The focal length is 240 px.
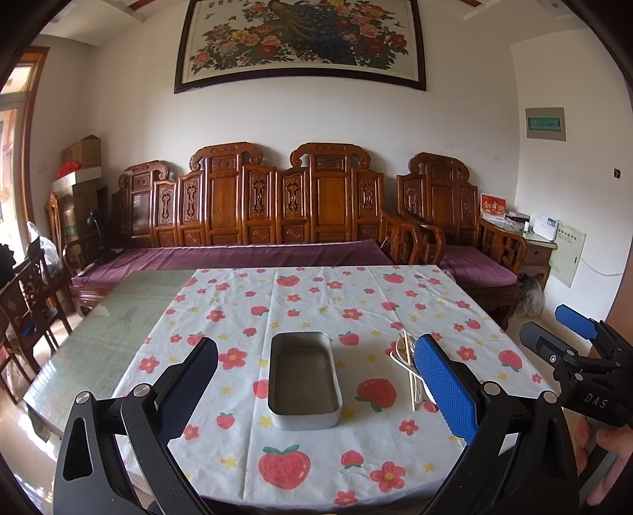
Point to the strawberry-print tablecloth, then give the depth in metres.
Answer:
[325,293], 0.768 metres

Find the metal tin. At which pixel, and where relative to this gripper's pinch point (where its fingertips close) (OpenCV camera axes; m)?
(304, 380), offset (-0.024, 0.188, 0.323)

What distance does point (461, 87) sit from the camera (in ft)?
4.083

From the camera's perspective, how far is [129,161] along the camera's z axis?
1362 mm

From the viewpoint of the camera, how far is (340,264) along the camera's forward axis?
4.064ft

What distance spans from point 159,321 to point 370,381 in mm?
592

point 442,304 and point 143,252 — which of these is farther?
point 143,252

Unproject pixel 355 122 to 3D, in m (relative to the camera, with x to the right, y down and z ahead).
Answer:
(0.262, -0.978, 1.397)

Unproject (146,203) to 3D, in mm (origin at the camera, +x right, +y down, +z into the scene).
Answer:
(-1259, -490, 1447)

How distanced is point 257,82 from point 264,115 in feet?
0.880

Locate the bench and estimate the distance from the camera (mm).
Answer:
[217, 256], 1337 mm

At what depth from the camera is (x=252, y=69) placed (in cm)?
118.4

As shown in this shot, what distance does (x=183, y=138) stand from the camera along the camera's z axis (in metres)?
1.361

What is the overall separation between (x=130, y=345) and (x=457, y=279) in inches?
53.22

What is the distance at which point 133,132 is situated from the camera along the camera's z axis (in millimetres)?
1274

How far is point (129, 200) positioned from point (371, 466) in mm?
2094

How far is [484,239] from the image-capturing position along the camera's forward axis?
4.845 ft

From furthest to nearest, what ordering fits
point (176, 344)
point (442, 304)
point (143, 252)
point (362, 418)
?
point (143, 252) > point (442, 304) > point (176, 344) > point (362, 418)

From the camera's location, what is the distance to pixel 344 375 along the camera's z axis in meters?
0.469

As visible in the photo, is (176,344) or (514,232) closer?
(176,344)
